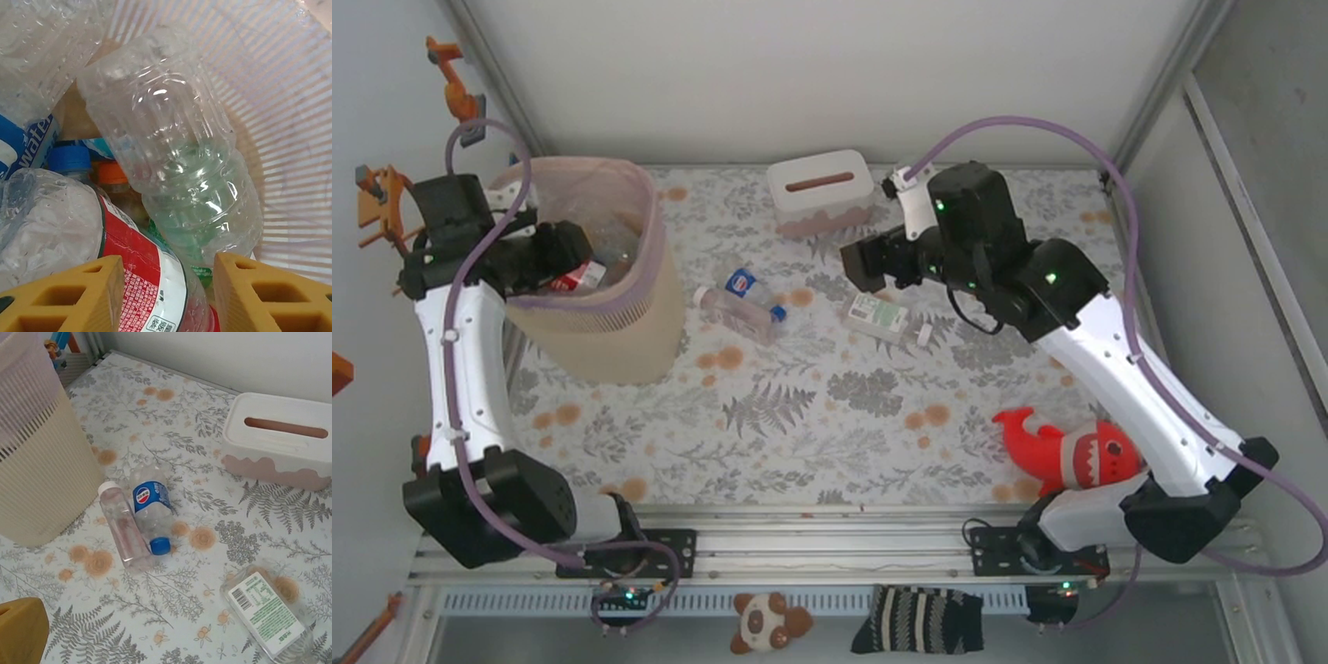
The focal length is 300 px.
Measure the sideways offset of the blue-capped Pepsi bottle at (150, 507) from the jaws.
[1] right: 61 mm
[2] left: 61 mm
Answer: 2
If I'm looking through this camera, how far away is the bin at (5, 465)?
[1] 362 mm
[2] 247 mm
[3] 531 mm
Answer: 1
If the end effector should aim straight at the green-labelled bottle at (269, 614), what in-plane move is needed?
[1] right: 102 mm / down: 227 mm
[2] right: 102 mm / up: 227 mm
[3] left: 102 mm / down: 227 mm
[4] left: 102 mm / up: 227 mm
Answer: 1
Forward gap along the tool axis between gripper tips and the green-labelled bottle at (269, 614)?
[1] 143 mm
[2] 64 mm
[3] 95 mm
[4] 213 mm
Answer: 4
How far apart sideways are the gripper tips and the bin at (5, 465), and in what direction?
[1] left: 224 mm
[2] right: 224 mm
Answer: 1
